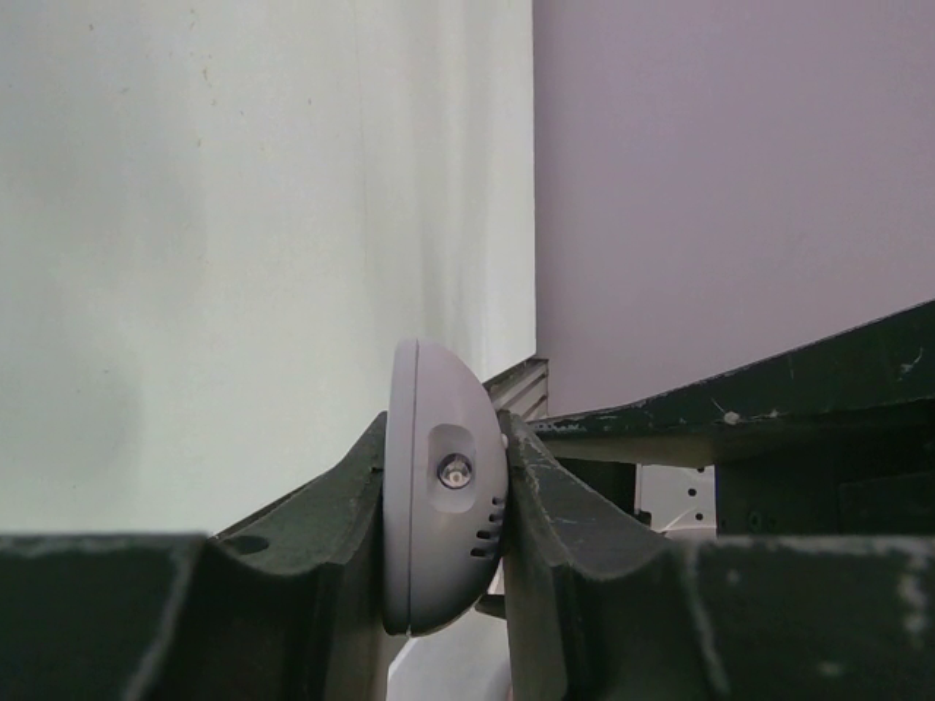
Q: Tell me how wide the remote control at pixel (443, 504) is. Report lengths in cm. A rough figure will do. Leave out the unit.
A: 2
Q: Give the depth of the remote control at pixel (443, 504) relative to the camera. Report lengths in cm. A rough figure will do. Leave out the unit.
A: 10
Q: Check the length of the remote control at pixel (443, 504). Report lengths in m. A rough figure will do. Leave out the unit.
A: 0.04
